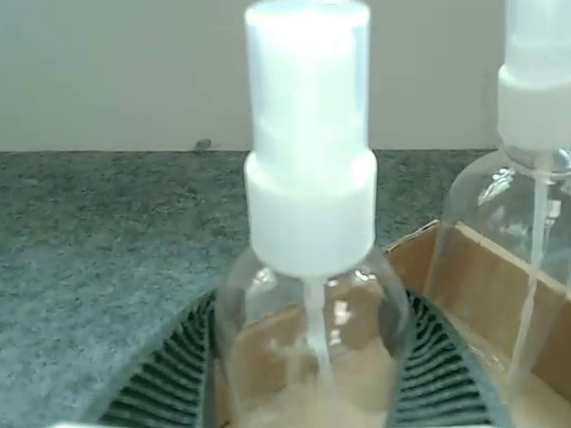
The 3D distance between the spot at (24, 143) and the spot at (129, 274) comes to 15.8cm.
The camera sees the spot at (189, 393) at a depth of 8.9cm.
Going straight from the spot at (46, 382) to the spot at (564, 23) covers 20.0cm.
